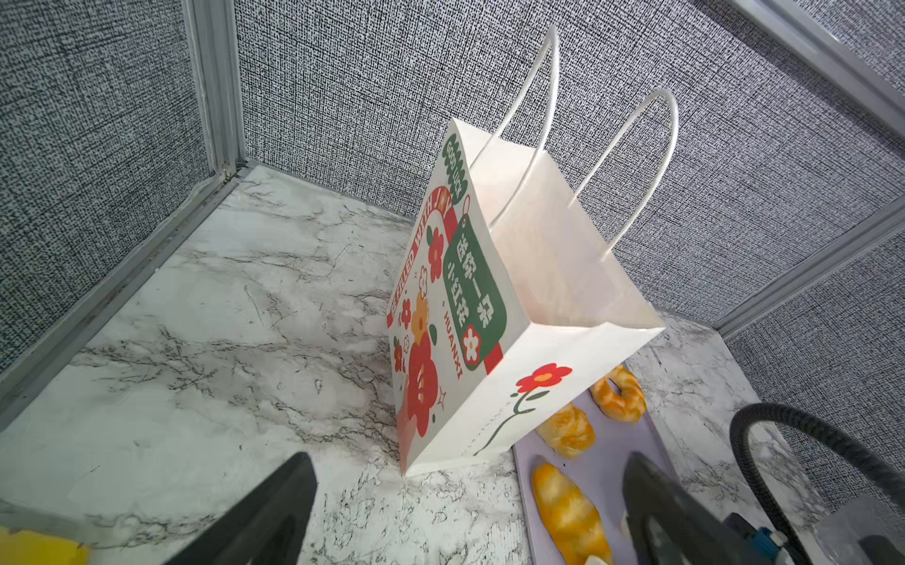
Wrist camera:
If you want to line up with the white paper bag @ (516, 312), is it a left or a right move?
Hmm, right.
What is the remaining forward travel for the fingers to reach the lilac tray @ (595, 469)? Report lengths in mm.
Close to 211 mm.
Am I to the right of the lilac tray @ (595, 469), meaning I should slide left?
no
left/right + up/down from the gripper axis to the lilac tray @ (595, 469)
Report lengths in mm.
Go 177 mm to the right and 305 mm down.
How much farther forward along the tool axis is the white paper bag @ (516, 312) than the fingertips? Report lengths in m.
0.082 m ahead.
